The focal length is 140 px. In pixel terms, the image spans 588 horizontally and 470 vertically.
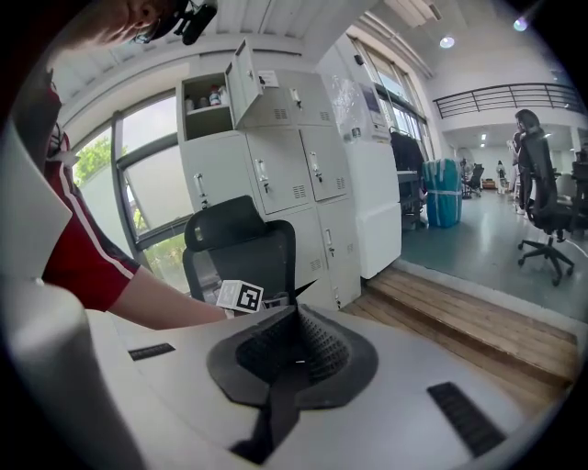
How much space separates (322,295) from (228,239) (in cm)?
72.8

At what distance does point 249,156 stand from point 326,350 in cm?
74.3

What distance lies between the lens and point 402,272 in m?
1.100

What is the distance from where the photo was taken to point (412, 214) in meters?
1.659

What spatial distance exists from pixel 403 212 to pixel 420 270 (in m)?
1.185

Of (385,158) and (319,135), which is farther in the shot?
(385,158)

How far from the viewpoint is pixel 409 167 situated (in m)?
1.534

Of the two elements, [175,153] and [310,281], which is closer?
[310,281]

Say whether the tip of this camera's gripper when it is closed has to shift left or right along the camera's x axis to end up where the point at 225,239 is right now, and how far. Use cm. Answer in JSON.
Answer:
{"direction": "left", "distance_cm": 27.3}

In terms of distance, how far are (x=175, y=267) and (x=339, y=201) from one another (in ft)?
5.476

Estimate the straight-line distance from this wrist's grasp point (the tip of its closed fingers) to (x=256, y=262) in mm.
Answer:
466

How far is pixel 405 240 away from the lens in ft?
4.718

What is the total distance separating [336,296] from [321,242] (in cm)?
46.7

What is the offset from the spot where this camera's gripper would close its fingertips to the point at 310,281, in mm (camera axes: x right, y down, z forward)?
(101, 225, 759)

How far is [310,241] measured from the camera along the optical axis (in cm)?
81.5

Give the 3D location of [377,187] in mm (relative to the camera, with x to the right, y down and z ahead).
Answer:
(606, -374, 914)

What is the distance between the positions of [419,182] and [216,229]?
2232mm

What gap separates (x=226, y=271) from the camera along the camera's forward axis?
1.835ft

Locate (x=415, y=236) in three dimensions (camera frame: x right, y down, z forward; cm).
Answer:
(152.0, -2.2, 144.0)

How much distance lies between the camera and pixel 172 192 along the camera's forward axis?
1086mm

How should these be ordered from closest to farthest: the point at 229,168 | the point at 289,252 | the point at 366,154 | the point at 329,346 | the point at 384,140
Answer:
the point at 329,346 < the point at 289,252 < the point at 229,168 < the point at 366,154 < the point at 384,140

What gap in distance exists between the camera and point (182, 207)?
1161 mm

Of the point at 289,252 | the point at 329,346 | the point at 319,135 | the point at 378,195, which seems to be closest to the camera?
the point at 329,346

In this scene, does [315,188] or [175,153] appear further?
[175,153]

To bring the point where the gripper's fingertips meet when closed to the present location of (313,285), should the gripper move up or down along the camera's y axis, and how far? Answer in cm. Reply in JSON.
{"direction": "down", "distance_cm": 26.3}

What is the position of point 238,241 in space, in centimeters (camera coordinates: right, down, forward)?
(-22.8, 1.5, 53.5)

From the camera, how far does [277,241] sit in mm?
539
